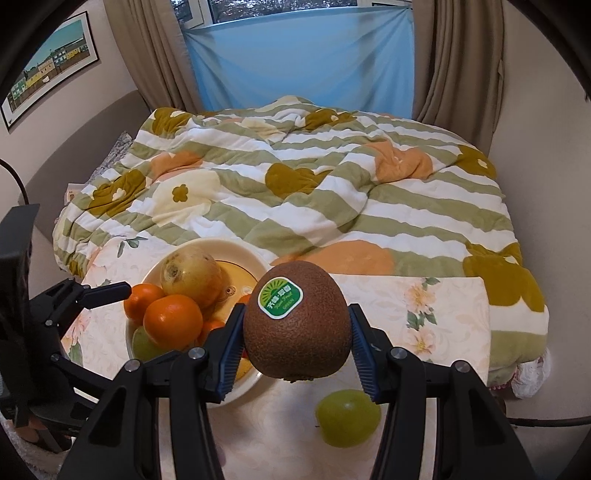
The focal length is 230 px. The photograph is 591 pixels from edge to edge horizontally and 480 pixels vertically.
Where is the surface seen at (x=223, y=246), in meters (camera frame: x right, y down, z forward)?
(-0.089, -0.007, 0.269)

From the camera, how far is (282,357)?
8.7 centimetres

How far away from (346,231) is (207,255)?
14.23 inches

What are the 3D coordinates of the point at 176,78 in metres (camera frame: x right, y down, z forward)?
(-0.730, -1.062, 0.934)

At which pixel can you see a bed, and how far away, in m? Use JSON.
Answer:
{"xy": [314, 192], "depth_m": 0.516}

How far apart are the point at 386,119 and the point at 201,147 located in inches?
31.62

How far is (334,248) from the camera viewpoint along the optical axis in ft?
1.549

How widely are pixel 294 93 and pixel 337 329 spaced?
55.05 inches

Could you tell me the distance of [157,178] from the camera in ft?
2.493

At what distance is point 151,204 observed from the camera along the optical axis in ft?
2.200

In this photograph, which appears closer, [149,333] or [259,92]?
[149,333]

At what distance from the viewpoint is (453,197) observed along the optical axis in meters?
0.531

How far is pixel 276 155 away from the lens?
70.3 centimetres

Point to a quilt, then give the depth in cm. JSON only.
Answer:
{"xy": [332, 173], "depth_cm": 57.0}

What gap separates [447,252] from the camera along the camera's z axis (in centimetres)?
39.4

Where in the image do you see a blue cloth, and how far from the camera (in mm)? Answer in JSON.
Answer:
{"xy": [303, 62], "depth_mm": 930}

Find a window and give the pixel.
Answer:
[280,7]

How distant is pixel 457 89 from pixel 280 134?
0.922m

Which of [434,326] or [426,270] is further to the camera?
[426,270]

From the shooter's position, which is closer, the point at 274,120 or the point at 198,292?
the point at 198,292

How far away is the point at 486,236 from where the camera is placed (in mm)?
448
